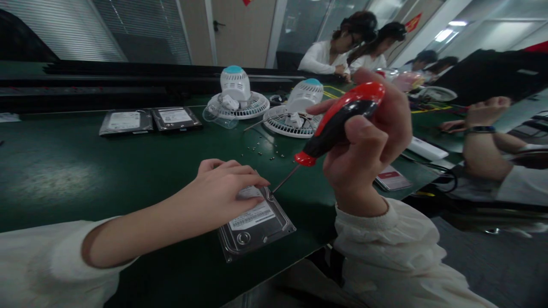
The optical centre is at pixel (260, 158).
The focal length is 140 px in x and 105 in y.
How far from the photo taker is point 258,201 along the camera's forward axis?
0.621ft

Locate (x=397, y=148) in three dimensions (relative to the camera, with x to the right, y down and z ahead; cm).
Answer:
(11.0, -1.1, 10.9)

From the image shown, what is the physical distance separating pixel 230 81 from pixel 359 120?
1.321 ft

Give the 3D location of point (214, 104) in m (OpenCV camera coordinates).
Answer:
(-0.153, -0.241, 0.444)

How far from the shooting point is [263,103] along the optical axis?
0.462 metres

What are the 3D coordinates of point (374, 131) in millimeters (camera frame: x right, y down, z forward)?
(78, -26, 93)

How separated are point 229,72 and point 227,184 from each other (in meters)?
0.427

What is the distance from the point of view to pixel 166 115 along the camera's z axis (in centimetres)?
37.0

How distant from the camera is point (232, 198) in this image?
14.7 centimetres

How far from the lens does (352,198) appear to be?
154 mm

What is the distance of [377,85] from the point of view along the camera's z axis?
0.331 feet

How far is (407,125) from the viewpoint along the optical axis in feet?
0.344

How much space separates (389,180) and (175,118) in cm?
56.5

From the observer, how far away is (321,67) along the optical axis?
3.213ft

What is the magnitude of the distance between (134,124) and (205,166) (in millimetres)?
306

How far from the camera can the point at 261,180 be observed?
0.188 meters
